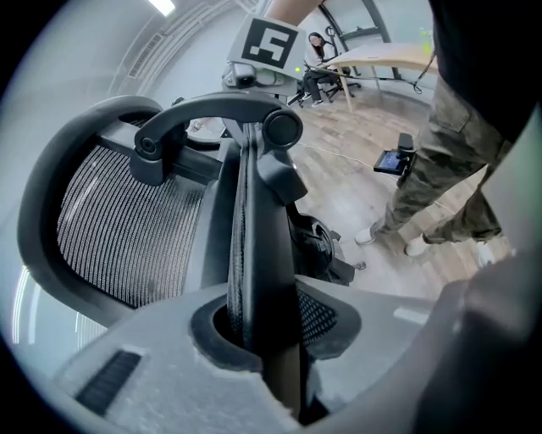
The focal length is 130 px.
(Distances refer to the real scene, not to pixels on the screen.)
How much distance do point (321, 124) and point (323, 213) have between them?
4.728 ft

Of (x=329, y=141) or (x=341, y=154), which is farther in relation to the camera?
(x=329, y=141)

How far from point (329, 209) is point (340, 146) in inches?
31.35

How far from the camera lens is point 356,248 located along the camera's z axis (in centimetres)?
81.5

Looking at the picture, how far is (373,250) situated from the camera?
73.5 centimetres

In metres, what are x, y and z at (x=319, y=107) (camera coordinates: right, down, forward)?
(0.859, -1.931, 1.807)

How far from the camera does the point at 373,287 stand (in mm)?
636

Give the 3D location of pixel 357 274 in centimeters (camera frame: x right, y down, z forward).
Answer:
(59.7, 41.2, 74.2)

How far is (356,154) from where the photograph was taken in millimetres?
1079

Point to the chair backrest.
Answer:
[254,237]

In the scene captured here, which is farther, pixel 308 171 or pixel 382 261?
pixel 308 171

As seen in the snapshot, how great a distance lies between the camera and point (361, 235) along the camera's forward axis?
2.638ft

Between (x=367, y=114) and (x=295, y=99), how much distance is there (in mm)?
1763

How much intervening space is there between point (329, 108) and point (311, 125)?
0.471m

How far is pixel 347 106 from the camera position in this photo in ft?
4.174

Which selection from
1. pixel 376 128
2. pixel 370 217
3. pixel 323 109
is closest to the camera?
pixel 370 217

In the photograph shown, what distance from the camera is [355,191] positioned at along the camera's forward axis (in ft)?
3.198

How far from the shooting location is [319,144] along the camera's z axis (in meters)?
1.449
